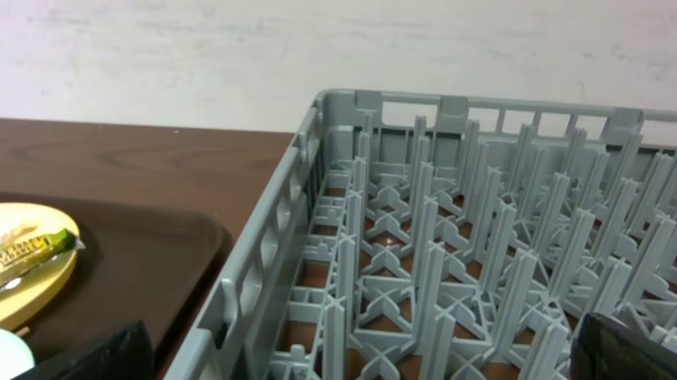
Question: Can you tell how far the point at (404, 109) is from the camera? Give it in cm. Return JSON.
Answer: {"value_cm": 47.0}

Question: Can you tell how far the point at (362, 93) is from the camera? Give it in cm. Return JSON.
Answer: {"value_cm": 46.9}

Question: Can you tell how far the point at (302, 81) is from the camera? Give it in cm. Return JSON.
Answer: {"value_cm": 57.5}

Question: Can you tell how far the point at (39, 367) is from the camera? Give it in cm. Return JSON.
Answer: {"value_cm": 7.1}

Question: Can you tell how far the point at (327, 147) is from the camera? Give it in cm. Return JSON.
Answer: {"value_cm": 47.8}

